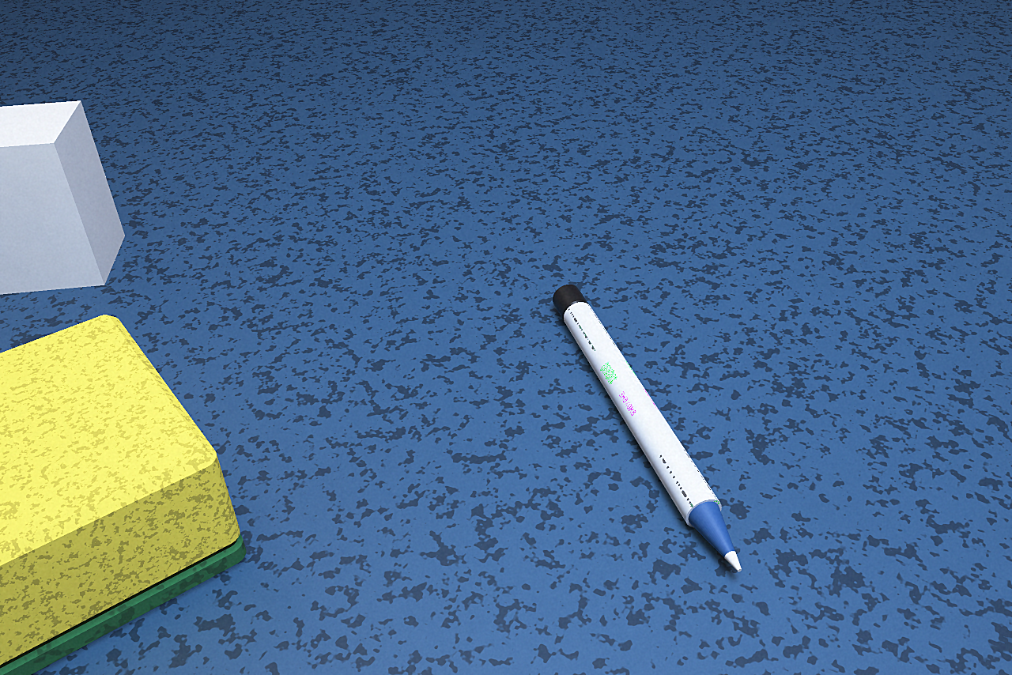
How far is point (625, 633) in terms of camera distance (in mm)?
194

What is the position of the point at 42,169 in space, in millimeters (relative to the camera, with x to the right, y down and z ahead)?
(-144, -52, 281)

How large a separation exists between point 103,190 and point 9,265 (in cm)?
4.0

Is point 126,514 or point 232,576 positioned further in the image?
point 232,576

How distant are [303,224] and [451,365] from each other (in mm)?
104

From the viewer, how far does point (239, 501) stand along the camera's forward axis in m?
0.227

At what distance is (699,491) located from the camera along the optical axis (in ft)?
0.699

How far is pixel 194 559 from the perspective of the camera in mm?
201

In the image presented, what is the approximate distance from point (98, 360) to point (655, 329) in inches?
6.18

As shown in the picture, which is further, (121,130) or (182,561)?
(121,130)

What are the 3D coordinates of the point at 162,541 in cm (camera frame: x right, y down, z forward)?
(-7.3, 4.4, 19.4)

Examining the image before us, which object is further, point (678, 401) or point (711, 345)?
point (711, 345)

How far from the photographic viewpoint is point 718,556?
209mm

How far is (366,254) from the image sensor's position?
0.319 meters

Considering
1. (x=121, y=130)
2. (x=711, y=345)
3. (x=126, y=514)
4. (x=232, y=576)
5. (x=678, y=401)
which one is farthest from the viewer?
(x=121, y=130)

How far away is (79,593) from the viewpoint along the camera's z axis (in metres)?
0.186

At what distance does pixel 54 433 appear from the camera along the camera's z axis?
0.650 feet

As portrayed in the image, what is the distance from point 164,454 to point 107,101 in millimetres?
307

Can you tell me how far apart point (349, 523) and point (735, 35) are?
37.4cm

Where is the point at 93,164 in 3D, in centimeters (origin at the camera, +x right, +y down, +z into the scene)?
(-14.1, -5.9, 30.9)

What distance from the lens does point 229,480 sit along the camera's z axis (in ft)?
0.765

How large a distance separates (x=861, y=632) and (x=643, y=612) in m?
0.046

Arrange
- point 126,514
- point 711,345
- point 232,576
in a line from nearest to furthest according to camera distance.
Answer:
point 126,514
point 232,576
point 711,345
